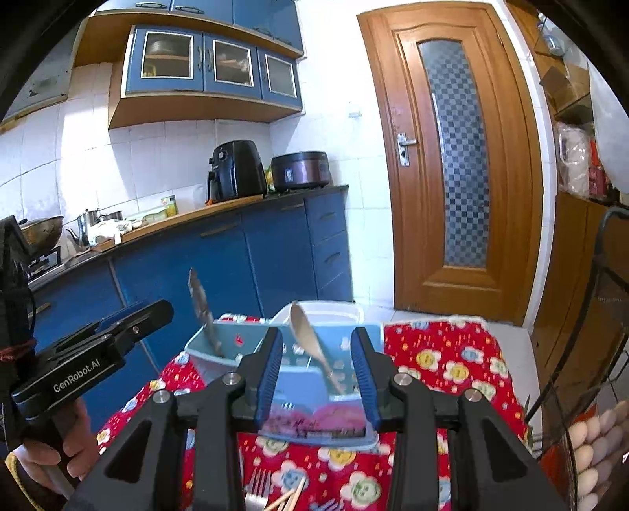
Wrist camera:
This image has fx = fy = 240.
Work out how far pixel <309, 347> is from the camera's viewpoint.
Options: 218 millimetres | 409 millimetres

218 millimetres

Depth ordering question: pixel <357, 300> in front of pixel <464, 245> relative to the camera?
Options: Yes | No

No

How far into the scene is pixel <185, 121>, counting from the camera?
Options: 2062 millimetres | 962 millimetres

962 millimetres

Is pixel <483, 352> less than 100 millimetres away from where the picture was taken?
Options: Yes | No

No

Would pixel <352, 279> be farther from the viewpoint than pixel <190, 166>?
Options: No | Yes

Yes

